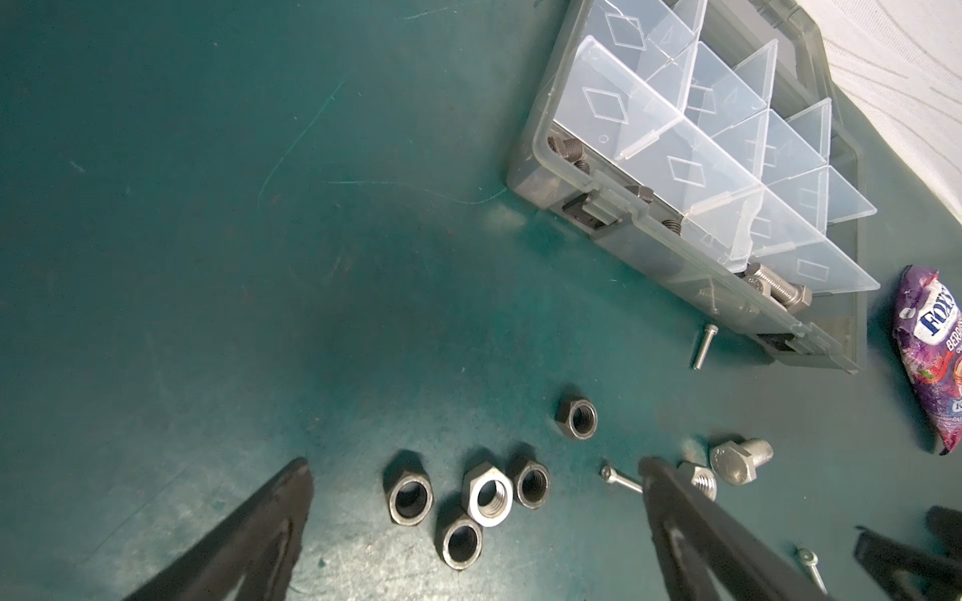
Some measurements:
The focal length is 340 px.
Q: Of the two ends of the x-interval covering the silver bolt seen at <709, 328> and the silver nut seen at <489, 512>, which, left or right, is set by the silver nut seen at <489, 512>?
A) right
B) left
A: B) left
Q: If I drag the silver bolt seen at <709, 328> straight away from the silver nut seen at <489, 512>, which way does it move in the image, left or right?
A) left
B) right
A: B) right
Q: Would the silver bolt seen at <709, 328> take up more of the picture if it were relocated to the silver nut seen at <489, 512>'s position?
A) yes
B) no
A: A) yes
